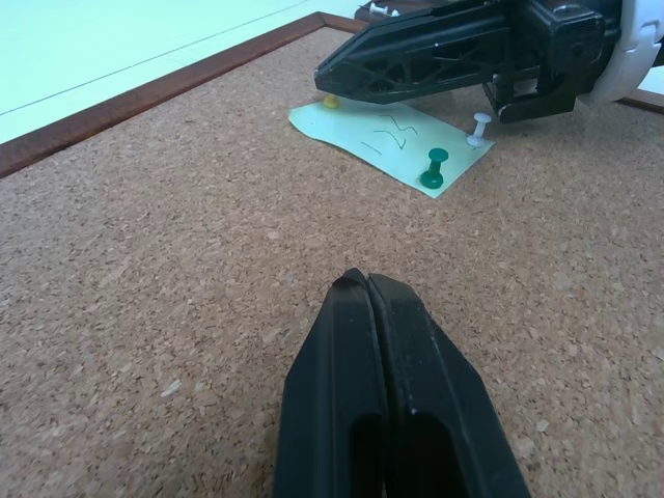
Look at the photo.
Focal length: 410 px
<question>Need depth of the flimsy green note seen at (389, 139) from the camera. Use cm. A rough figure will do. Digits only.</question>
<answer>17</answer>
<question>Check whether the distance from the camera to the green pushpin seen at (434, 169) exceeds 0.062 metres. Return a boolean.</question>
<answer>true</answer>
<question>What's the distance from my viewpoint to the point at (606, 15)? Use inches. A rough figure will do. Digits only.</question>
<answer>5</answer>
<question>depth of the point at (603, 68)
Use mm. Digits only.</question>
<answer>147</answer>
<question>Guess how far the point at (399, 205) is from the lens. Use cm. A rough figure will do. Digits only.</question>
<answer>14</answer>
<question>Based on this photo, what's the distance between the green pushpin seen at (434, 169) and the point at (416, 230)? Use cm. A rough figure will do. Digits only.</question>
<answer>3</answer>
